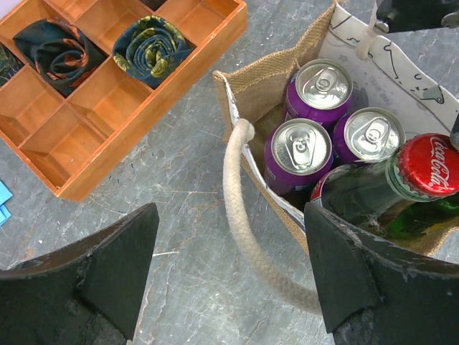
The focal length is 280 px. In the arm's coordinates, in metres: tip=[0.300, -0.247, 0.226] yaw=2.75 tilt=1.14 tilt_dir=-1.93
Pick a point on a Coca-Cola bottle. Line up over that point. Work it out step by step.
Coca-Cola bottle: pixel (368, 195)
Where the gripper would land: (229, 208)
Offset right in the picture ≈ 0.081 m
Offset up in the picture ≈ 0.009 m
Picture right, in the arm's axes = (cos(yaw), sin(yaw)) = (cos(2.75), sin(2.75)) = (-0.924, 0.382)
Picture up, in the arm's axes = (-sin(yaw), cos(yaw)) = (-0.382, -0.924)
Move = offset right × picture right + offset up × picture up = 0.081 × (-0.924, 0.382) + 0.009 × (-0.382, -0.924) = (-0.078, 0.023) m
Target = tip + move = (0.300, -0.247) + (-0.078, 0.023) = (0.222, -0.224) m
Length of the move = √((-0.078)² + 0.023²) = 0.081 m
Lined up already (within 0.02 m)? 0.081 ≥ 0.02, so no
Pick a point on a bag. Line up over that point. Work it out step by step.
Bag: pixel (389, 83)
Where the gripper would land: (229, 208)
Offset right in the picture ≈ 0.139 m
Offset up in the picture ≈ 0.122 m
Picture right, in the arm's axes = (cos(yaw), sin(yaw)) = (cos(2.75), sin(2.75)) = (-0.924, 0.382)
Picture up, in the arm's axes = (-sin(yaw), cos(yaw)) = (-0.382, -0.924)
Move = offset right × picture right + offset up × picture up = 0.139 × (-0.924, 0.382) + 0.122 × (-0.382, -0.924) = (-0.175, -0.060) m
Target = tip + move = (0.300, -0.247) + (-0.175, -0.060) = (0.125, -0.307) m
Length of the move = √((-0.175)² + (-0.060)²) = 0.185 m
Lined up already (within 0.02 m)? 0.185 ≥ 0.02, so no
